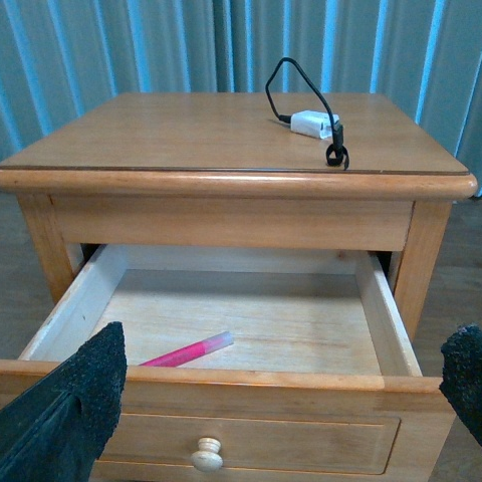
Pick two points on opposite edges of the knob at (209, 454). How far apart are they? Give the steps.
Real span ~ 2.2 cm
Opposite edges: (192, 454), (220, 454)
Span in pixels = 220 - 192 = 28 px
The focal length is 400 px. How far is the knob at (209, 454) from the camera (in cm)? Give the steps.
Distance = focal length * real span / span in pixels = 400 * 2.2 / 28 = 31.4 cm
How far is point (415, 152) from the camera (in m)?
0.424
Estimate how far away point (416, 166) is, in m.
0.388
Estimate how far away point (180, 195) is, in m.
0.396
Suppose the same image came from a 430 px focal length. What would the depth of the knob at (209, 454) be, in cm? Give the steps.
Distance = focal length * real span / span in pixels = 430 * 2.2 / 28 = 33.8 cm
